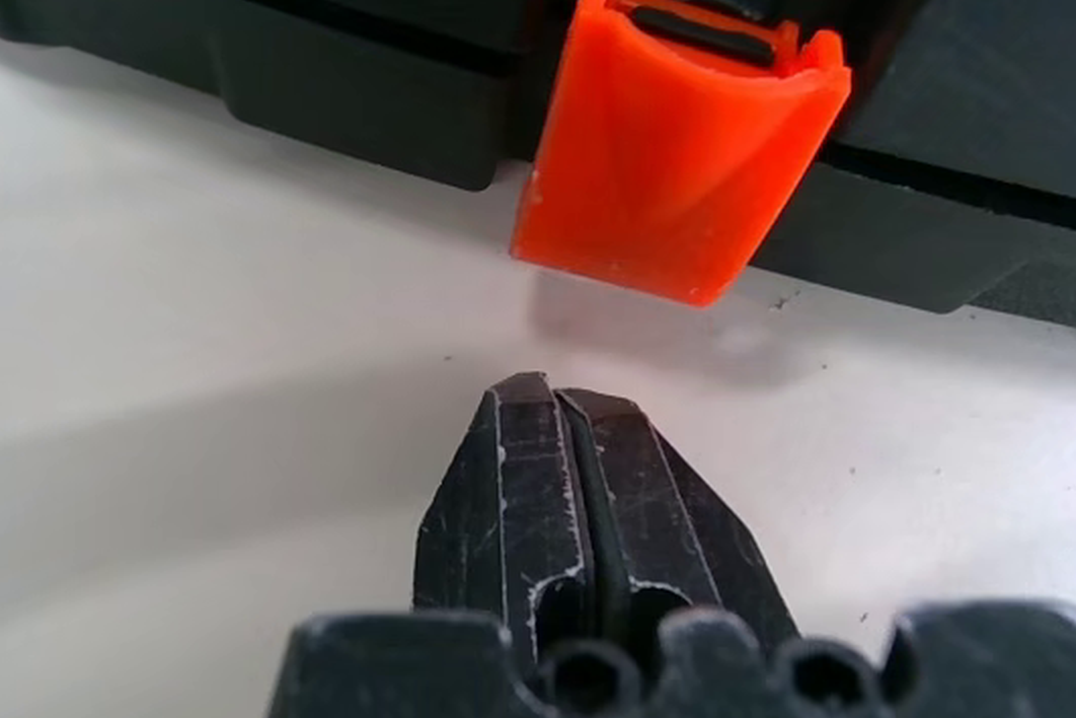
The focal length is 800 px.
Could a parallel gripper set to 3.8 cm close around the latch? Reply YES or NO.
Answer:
YES.
